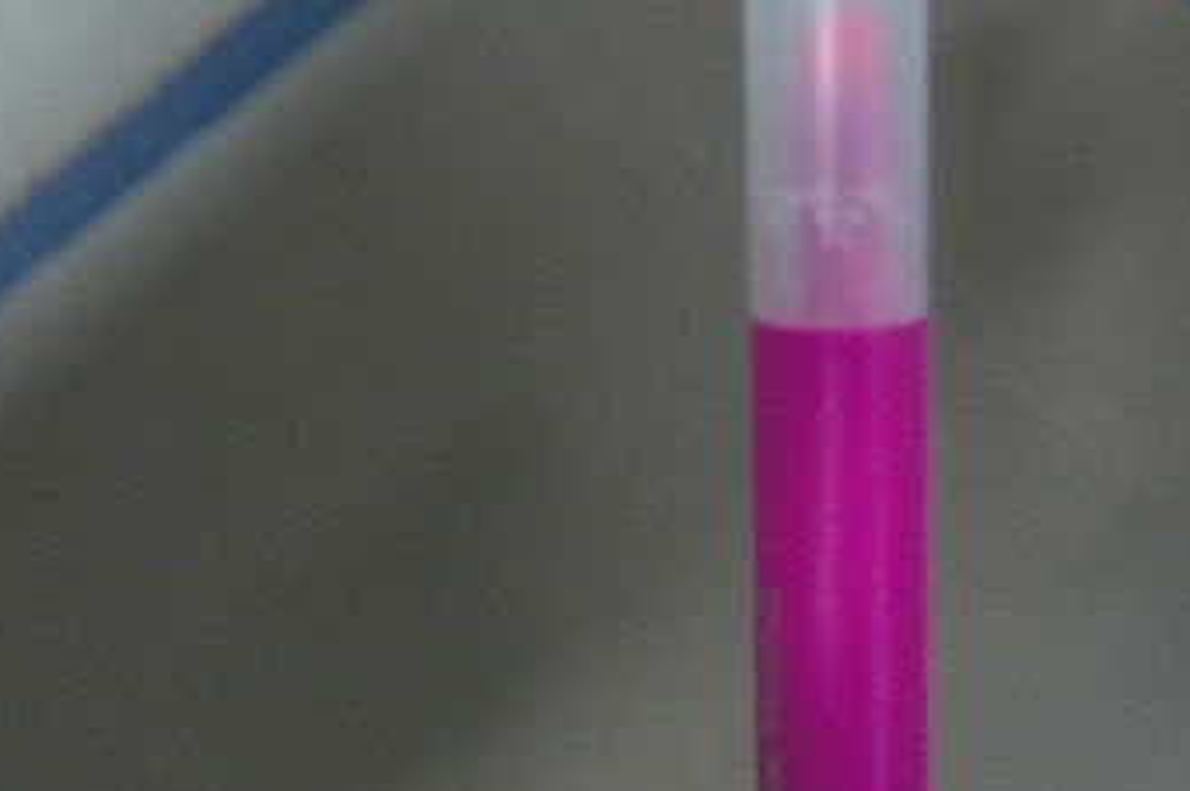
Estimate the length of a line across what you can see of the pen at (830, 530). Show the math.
Actual span ≈ 1.5 cm
Endpoints: (752, 530), (924, 530)
Span in the image = 924 − 752 = 172 px
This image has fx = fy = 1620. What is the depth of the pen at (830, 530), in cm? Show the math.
Distance = focal length × actual span / span in the image = 1620 × 1.5 / 172 = 14.1 cm
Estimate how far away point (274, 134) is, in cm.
23.6
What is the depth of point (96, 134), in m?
0.236
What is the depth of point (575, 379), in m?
0.246
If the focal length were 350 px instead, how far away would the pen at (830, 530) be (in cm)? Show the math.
Distance = focal length × actual span / span in the image = 350 × 1.5 / 172 = 3.1 cm
